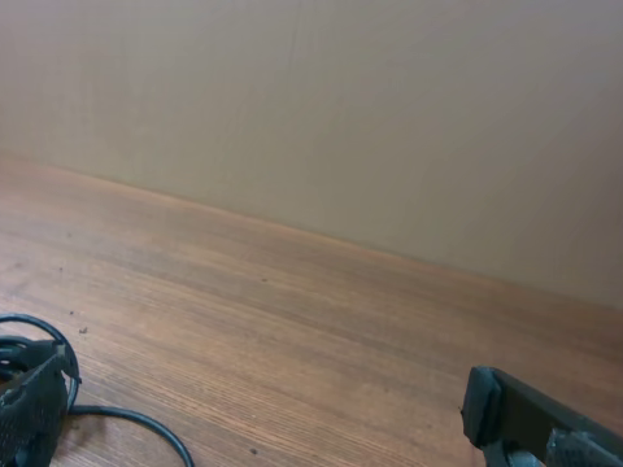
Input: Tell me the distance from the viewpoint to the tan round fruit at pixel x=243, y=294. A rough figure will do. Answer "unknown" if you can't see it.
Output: unknown
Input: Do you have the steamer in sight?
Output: No.
